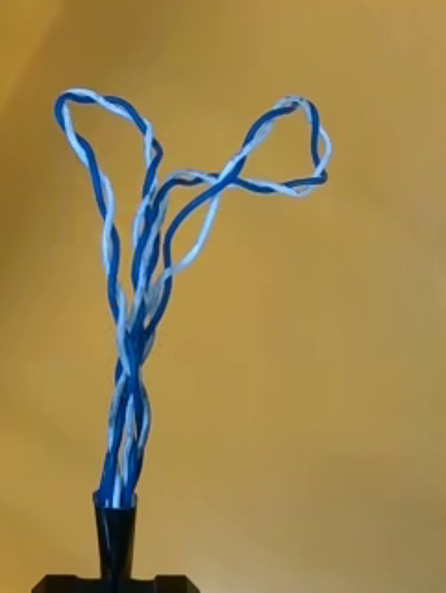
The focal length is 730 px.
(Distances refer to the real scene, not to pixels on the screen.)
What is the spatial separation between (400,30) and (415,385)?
102 millimetres

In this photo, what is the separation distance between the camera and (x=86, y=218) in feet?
0.693

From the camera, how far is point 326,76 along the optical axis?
19.9 cm

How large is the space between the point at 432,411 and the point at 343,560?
0.194 ft

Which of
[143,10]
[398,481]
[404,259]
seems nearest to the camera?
[143,10]

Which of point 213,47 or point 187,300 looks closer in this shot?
point 213,47

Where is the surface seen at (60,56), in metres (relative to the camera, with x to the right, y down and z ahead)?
(-0.045, -0.067, 0.195)

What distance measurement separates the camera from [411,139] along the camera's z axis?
20.5cm

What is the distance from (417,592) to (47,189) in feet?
0.576

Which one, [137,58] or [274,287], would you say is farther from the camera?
[274,287]

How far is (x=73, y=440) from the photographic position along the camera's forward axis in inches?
9.29

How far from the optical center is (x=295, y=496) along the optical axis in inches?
9.52

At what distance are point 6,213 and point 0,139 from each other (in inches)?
0.87

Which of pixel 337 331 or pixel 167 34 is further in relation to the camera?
pixel 337 331

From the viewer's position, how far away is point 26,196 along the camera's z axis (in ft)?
0.685

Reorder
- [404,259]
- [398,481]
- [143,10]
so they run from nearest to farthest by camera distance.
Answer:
[143,10] → [404,259] → [398,481]

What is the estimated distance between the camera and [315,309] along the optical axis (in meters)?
0.221

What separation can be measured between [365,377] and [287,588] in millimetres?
79

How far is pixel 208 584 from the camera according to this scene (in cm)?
25.3

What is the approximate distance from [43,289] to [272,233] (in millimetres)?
71

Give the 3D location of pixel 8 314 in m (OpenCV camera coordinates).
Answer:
(-0.066, 0.006, 0.221)

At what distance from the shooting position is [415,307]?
22.1cm

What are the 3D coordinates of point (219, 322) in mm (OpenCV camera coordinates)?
(-2, 7, 222)
